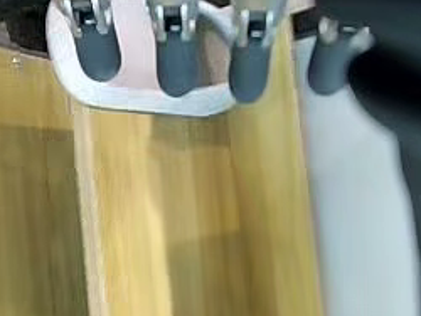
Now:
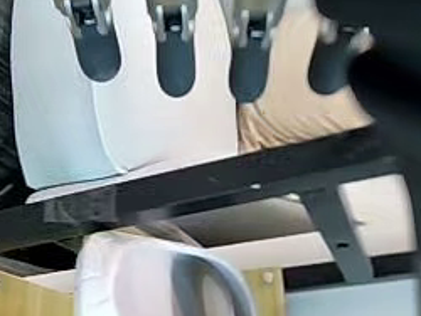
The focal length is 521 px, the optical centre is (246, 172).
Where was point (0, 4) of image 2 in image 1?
out of view
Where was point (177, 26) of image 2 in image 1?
on the gripper
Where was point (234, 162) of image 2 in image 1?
out of view
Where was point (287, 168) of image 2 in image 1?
out of view
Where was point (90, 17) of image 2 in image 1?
on the gripper
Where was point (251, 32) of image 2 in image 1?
on the gripper
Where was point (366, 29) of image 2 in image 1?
on the gripper
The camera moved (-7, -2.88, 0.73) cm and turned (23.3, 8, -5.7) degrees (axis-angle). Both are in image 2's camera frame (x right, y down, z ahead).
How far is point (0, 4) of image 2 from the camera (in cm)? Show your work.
Match in image 1: out of view, so can't triangulate
Depth: about 99.2 cm
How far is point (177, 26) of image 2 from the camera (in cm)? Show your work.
Match in image 1: it moves with the camera, so can't triangulate
Depth: about 16.5 cm
